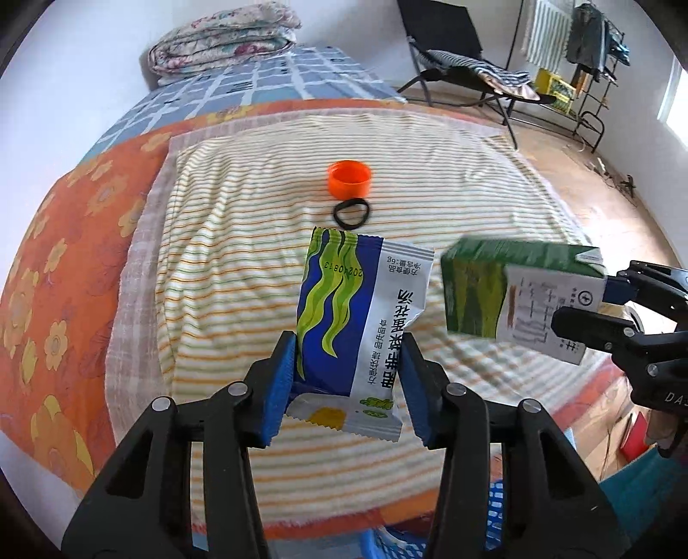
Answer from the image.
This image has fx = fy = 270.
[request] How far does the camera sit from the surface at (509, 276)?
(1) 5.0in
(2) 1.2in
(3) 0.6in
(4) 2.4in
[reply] 1
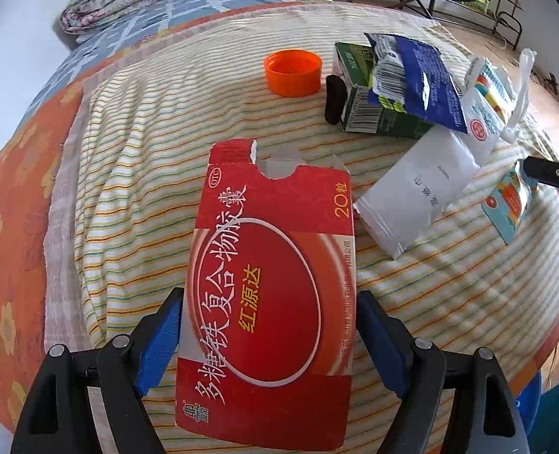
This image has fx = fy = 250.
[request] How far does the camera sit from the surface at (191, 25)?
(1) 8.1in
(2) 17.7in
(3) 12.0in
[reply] 3
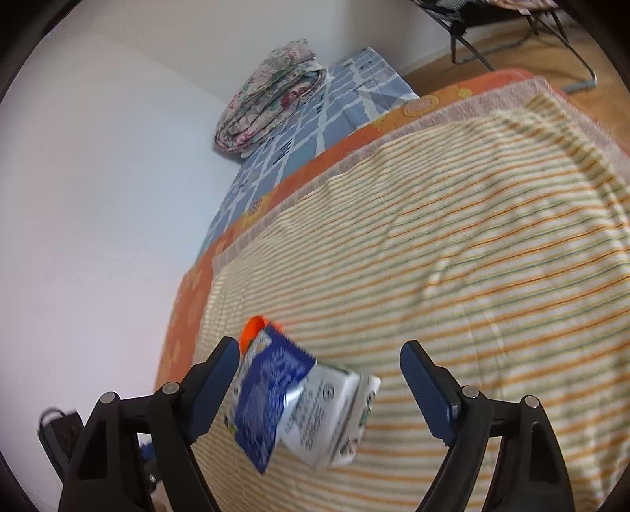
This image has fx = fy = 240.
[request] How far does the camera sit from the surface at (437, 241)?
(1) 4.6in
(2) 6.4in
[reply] 2
